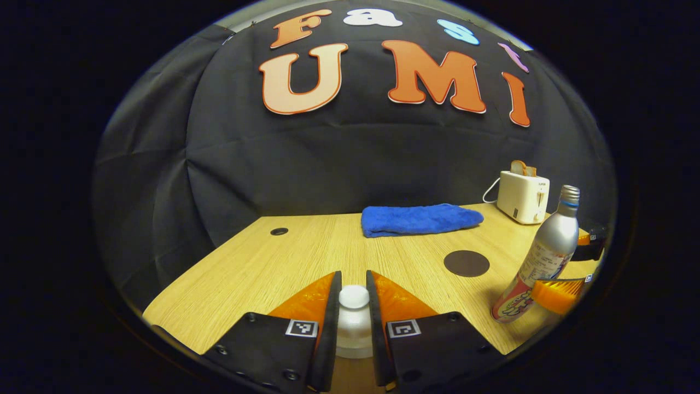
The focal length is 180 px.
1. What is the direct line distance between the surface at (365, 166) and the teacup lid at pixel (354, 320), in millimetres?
518 mm
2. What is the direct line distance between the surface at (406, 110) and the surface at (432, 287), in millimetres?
540 mm
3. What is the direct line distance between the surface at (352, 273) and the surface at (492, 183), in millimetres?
683 mm
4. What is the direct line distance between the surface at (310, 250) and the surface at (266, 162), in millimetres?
381 mm
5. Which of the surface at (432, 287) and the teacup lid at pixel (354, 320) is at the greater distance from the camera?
The surface at (432, 287)
